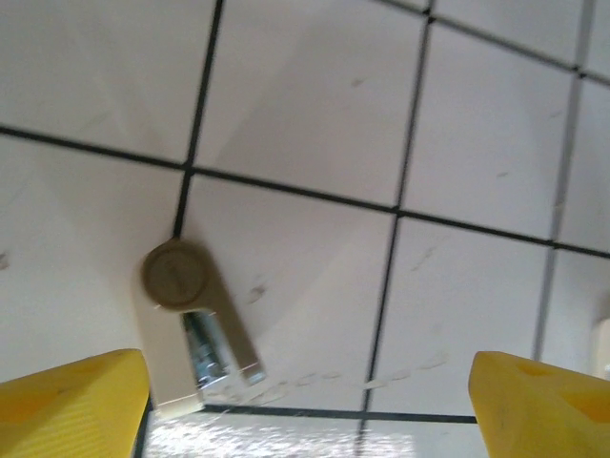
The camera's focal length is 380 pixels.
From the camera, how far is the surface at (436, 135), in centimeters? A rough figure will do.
It's 19cm away.
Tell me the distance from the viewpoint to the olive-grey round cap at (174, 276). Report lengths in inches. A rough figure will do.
Maybe 5in.
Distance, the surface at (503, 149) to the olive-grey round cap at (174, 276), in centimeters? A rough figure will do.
The distance is about 18cm.
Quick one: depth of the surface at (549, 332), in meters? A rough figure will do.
Depth: 0.21m.
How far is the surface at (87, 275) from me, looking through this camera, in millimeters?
Depth: 149mm.
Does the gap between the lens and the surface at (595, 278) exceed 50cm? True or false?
False.
